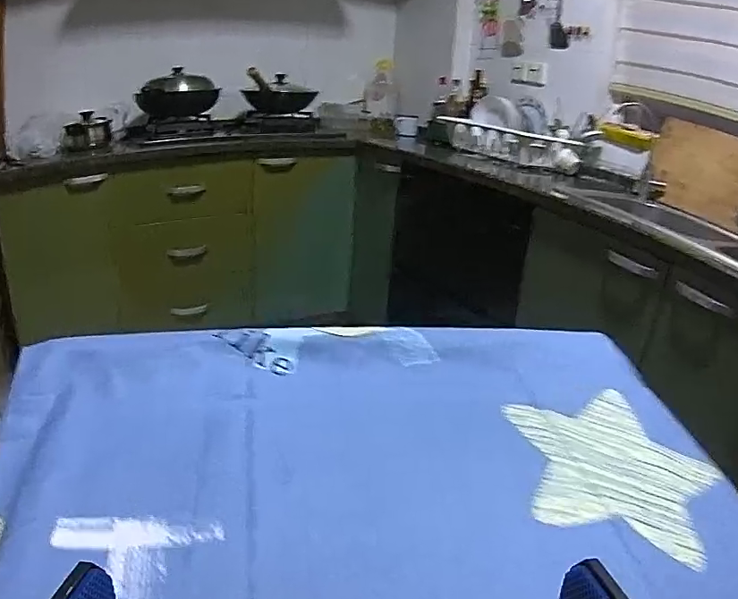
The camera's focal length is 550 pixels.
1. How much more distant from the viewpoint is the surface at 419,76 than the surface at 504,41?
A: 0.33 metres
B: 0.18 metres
A
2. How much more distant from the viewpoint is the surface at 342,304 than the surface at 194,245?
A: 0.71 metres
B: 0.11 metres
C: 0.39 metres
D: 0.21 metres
C
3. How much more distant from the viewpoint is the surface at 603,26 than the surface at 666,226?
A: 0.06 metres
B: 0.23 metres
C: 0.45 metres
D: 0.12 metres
C
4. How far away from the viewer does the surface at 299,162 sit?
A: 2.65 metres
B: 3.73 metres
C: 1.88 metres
C
